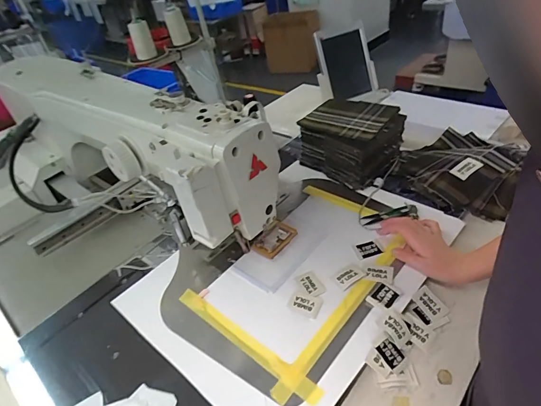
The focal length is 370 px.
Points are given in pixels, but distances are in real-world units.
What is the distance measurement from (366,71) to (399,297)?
29.02 inches

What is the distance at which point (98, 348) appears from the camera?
552 millimetres

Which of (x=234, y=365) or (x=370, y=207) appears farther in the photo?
(x=370, y=207)

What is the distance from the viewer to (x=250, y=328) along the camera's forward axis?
21.20 inches

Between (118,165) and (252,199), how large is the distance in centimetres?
22.7

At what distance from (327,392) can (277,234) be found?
292 mm

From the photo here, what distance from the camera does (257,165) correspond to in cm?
51.1

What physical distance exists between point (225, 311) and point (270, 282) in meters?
0.09

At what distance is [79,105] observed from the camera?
66.6cm

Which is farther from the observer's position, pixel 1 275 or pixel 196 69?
pixel 196 69

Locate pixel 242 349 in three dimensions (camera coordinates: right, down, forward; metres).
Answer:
(-0.039, 0.208, 0.517)

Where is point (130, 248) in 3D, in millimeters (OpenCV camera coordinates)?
(-306, 99, 798)

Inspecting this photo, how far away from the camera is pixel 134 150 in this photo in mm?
587

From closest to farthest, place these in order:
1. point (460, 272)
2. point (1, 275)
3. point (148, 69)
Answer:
1. point (460, 272)
2. point (1, 275)
3. point (148, 69)

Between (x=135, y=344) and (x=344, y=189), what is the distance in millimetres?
488

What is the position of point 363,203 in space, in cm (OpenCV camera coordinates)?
(18.6, 0.0, 72.8)

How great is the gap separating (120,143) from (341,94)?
66.0 centimetres

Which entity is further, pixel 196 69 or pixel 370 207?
pixel 196 69

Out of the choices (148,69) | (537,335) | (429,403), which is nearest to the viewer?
(537,335)

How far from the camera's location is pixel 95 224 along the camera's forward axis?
0.74 meters

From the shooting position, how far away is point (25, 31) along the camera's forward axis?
162.2 cm

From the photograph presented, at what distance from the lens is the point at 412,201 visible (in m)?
0.71

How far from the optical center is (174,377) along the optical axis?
1.643ft
